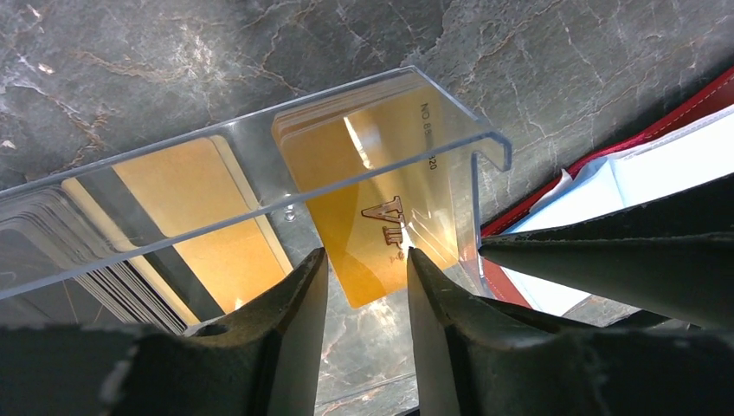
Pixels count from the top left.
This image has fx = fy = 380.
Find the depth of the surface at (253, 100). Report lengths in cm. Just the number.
13.2

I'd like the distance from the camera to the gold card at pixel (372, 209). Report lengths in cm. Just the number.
13.8

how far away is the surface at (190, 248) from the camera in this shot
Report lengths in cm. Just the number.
15.7

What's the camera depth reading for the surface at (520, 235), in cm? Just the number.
12.3

